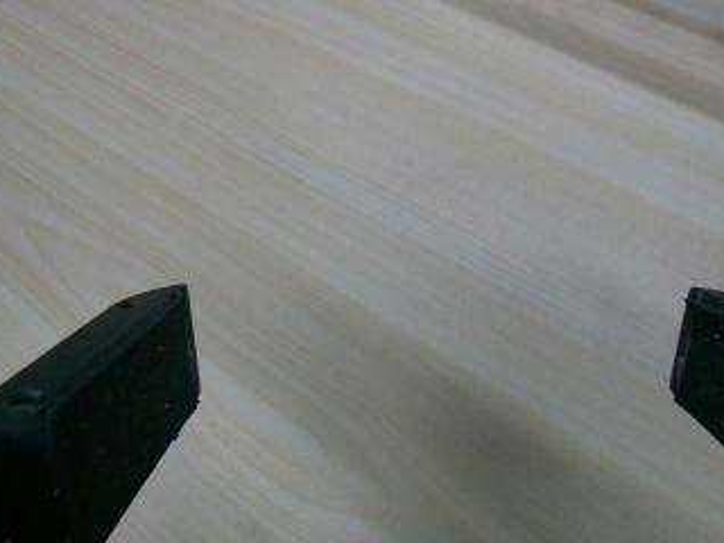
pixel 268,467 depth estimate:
15.8 cm
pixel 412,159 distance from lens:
18.3 cm
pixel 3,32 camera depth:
24.7 cm
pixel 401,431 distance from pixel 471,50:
14.7 cm
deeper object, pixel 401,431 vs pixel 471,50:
pixel 471,50
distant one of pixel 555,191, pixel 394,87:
pixel 394,87
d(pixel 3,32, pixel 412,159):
21.6 cm
